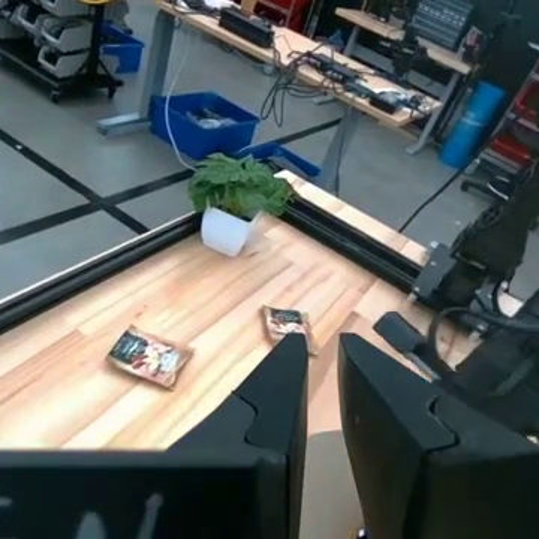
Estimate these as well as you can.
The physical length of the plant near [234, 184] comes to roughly 132 millimeters.
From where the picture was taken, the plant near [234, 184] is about 624 millimeters away.
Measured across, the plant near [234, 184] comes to 76 millimeters.
